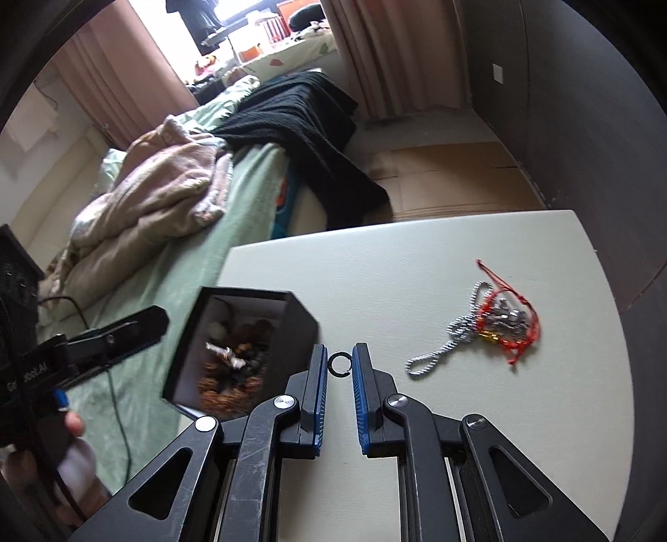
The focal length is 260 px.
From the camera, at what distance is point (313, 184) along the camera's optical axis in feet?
2.15

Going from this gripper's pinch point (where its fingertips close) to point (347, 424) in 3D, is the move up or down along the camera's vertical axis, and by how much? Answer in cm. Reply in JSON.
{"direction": "down", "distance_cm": 6.5}

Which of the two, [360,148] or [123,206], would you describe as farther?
[360,148]

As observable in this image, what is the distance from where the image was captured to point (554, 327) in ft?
0.49

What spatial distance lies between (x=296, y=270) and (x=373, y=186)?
0.64 metres

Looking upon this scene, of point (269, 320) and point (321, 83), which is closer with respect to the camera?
point (269, 320)

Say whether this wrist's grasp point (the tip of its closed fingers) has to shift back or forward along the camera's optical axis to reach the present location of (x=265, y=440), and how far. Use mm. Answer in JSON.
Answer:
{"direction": "back", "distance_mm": 72}

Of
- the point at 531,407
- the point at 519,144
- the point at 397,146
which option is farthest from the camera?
the point at 397,146

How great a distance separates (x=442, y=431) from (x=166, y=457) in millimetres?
78

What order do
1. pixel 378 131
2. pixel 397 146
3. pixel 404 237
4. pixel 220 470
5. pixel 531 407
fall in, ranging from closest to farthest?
pixel 220 470, pixel 531 407, pixel 404 237, pixel 397 146, pixel 378 131

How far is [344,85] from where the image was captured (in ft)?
3.58

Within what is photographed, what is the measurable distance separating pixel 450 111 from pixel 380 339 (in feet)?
5.09

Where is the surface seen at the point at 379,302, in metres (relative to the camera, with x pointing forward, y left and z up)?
(0.217, -0.036, -0.013)

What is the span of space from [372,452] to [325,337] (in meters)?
0.15

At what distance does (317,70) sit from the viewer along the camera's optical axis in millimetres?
940

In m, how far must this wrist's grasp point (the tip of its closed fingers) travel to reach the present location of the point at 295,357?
0.07

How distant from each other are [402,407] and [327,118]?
1.02 meters

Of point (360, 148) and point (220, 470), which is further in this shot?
point (360, 148)

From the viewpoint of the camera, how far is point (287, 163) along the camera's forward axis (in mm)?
561

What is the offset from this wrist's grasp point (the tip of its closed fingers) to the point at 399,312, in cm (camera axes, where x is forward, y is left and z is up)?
(7.7, -5.0, 1.5)

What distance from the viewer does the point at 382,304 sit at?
215 mm

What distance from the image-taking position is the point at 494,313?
169mm

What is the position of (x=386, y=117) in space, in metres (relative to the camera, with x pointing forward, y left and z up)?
(1.215, -0.281, 0.964)

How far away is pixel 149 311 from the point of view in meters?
0.11

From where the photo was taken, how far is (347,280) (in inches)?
9.39

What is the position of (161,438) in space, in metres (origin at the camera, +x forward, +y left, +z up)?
(0.209, 0.206, -0.178)

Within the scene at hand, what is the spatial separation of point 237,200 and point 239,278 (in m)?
0.20
